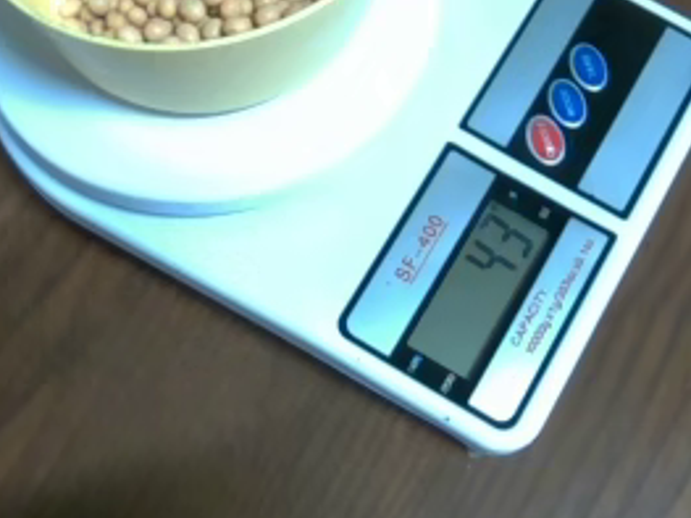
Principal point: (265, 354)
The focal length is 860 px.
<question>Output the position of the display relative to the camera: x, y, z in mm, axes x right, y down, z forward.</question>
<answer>(68, -30, 243)</answer>
